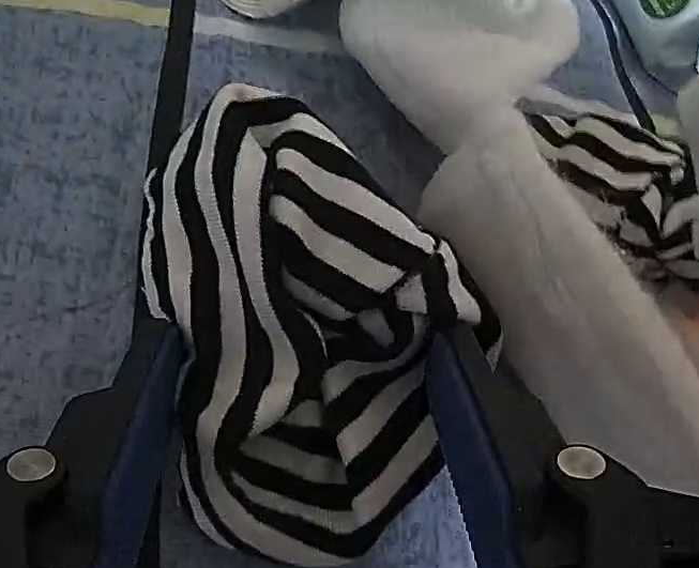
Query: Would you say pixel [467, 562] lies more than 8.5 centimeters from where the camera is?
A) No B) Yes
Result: B
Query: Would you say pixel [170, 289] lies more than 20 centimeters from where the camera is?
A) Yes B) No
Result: B
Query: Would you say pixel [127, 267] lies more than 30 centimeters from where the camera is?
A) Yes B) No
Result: B
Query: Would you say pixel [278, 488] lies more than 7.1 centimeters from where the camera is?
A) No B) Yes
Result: B
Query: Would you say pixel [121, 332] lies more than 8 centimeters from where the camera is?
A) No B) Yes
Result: B
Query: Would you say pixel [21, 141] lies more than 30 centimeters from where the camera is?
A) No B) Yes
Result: A
